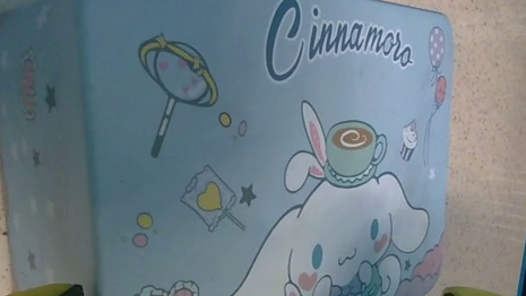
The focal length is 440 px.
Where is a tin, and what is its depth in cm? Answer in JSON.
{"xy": [264, 158], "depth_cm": 12.0}
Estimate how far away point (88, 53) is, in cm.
8.6
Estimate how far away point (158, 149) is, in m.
0.098
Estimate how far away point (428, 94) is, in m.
0.182
